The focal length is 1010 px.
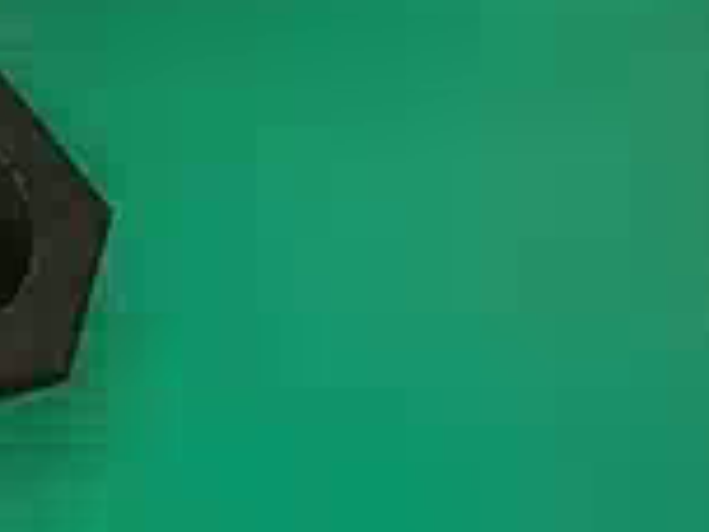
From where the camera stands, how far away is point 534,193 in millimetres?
463

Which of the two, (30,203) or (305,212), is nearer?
(30,203)

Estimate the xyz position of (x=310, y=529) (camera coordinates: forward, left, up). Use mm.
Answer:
(352, 16, -94)

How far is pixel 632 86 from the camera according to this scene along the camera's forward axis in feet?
1.716

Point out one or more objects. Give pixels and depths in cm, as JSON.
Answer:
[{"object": "nut", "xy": [48, 249], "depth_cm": 26.2}]

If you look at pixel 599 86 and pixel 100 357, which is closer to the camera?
pixel 100 357

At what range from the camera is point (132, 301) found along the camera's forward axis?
1.086 ft

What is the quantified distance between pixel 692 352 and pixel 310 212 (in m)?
0.239

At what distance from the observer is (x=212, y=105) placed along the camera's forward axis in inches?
14.40

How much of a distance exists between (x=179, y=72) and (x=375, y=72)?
9.0cm

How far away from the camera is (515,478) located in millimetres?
419

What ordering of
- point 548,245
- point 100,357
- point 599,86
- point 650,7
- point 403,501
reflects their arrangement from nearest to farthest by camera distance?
point 100,357, point 403,501, point 548,245, point 599,86, point 650,7

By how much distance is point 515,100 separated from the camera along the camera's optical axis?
1.527 ft

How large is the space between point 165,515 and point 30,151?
0.126 meters

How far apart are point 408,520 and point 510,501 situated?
57 millimetres

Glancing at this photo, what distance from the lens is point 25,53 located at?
1.070 ft

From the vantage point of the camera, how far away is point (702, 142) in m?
0.554

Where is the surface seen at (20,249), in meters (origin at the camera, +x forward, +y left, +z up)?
(0.267, 0.088, 0.004)
